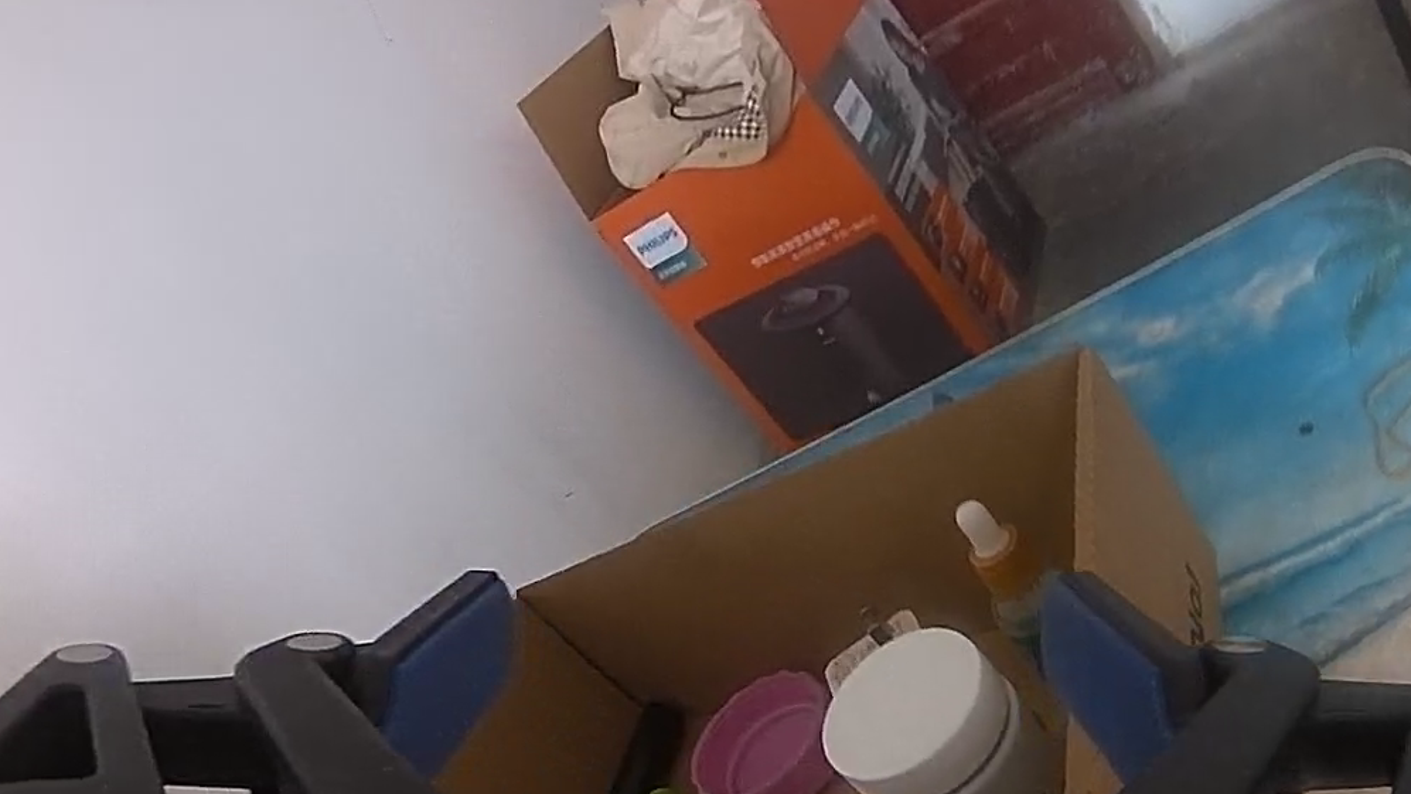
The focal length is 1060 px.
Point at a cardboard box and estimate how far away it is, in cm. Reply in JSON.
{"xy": [847, 269], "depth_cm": 142.9}
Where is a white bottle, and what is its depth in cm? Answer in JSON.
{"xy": [933, 735], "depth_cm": 25.2}
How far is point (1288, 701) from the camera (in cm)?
7.9
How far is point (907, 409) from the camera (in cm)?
62.8
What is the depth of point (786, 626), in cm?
44.9
